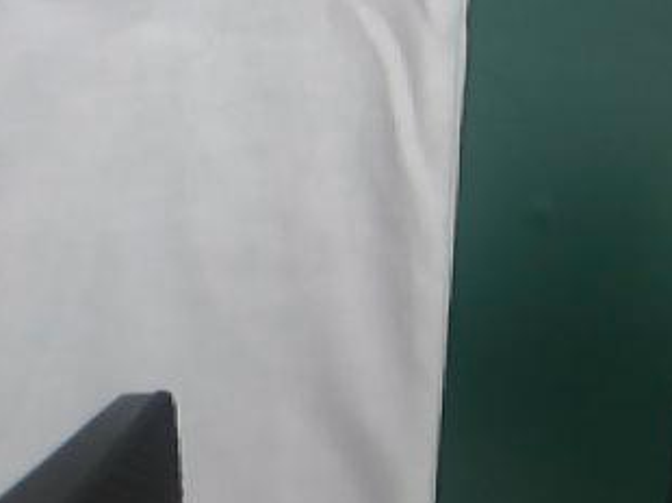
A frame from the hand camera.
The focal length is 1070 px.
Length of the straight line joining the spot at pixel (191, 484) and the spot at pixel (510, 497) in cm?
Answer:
6.5 centimetres
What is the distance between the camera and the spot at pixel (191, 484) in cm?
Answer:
22.6 centimetres
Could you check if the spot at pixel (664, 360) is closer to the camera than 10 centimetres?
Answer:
no
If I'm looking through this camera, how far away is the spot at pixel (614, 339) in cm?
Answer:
20.5 centimetres
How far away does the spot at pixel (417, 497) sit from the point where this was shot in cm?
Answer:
21.5 centimetres
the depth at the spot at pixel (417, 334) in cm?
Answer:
21.4 centimetres
